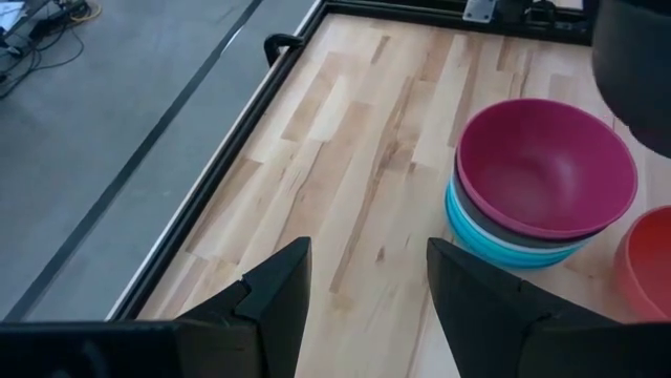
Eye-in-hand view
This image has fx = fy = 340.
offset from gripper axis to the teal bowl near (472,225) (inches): 4.8 right, 3.5 down
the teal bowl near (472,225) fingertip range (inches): 10.2
